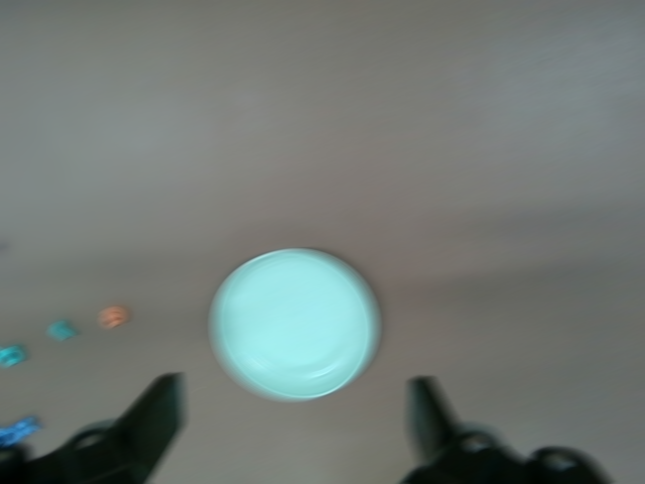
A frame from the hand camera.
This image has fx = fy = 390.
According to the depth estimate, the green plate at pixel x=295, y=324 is 50 cm from the camera.
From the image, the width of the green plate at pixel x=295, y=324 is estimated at 20 cm.
